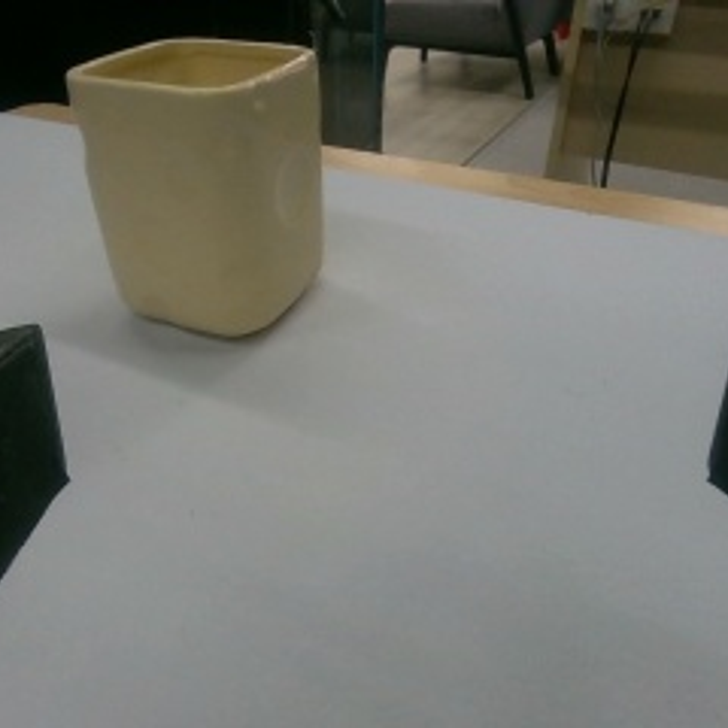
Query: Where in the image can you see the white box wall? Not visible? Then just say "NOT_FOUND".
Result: NOT_FOUND
